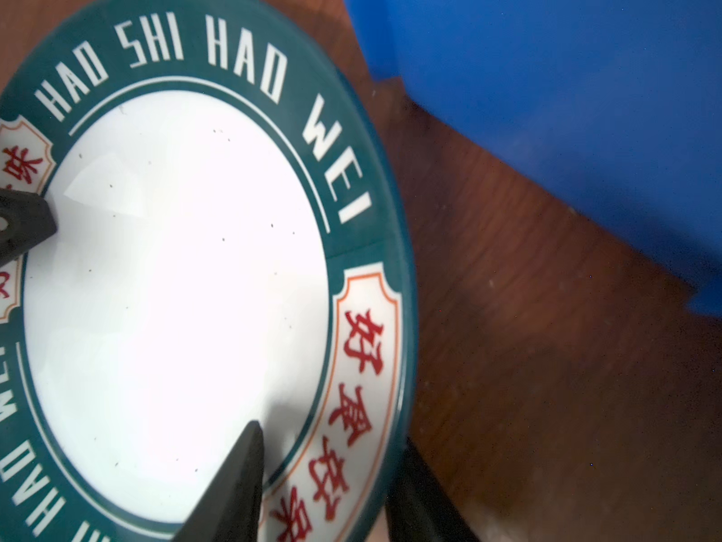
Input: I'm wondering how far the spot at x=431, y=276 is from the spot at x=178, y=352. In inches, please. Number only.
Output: 3.7
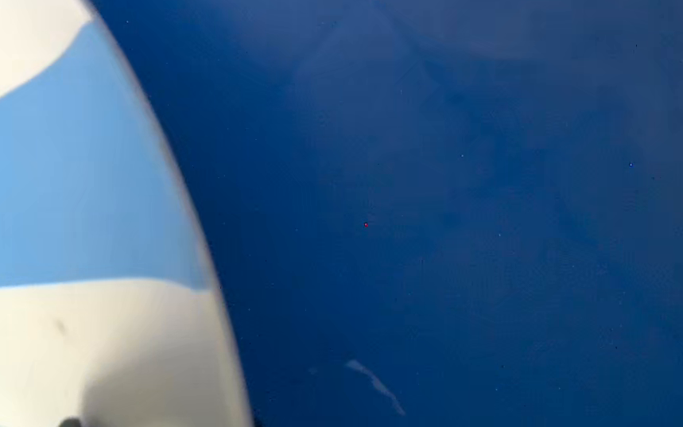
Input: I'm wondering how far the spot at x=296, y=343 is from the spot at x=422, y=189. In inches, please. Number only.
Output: 1.4
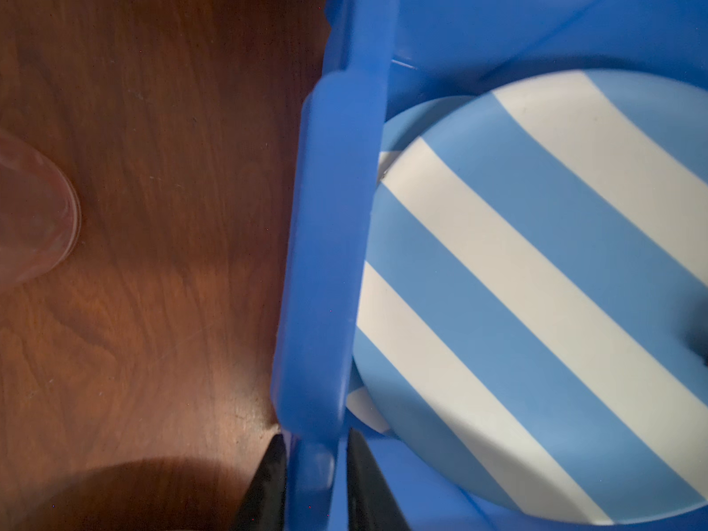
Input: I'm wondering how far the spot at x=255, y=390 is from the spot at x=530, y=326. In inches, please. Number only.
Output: 5.9
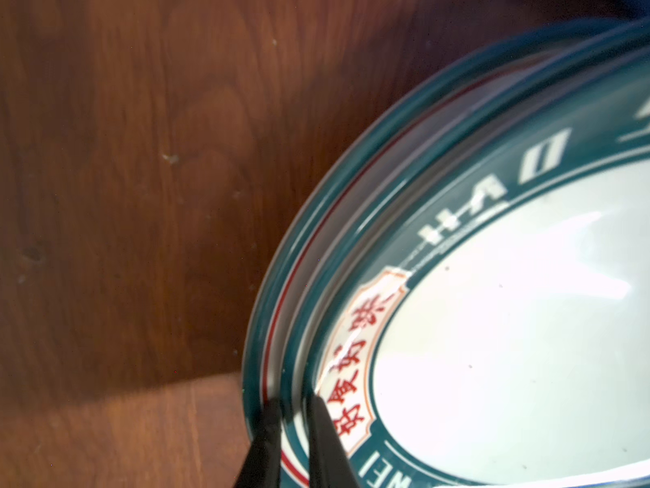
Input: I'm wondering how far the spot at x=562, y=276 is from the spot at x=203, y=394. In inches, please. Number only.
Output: 5.2
